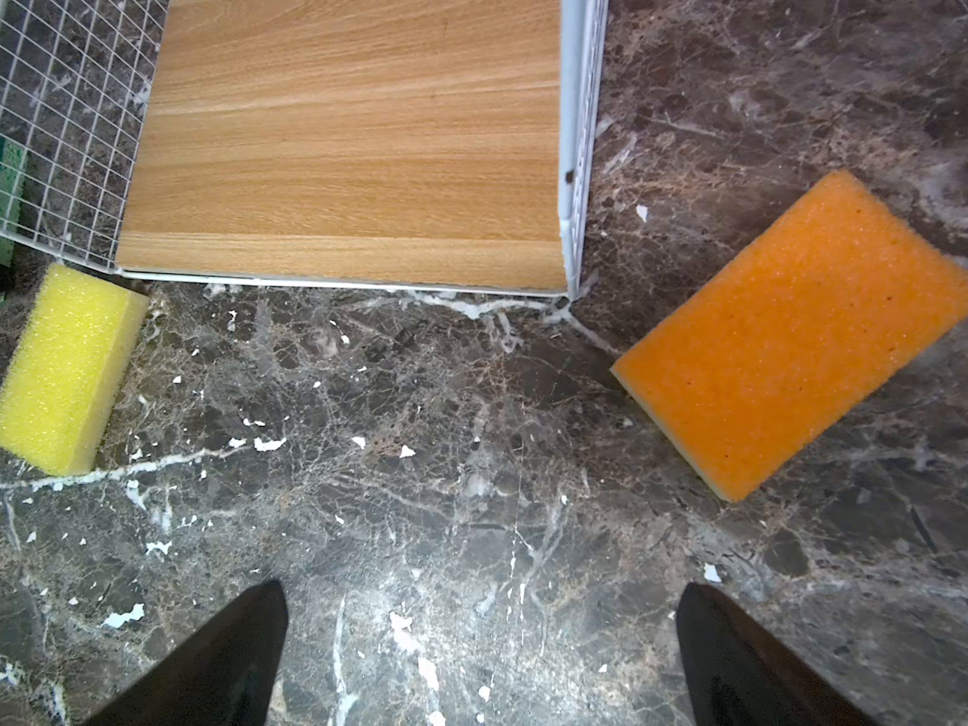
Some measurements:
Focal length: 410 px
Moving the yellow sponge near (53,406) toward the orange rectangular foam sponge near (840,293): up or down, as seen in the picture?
up
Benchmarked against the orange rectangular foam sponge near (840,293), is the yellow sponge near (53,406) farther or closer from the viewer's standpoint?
farther
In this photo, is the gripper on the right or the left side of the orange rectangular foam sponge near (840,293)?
left
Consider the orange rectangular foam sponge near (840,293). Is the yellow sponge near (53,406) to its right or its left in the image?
left
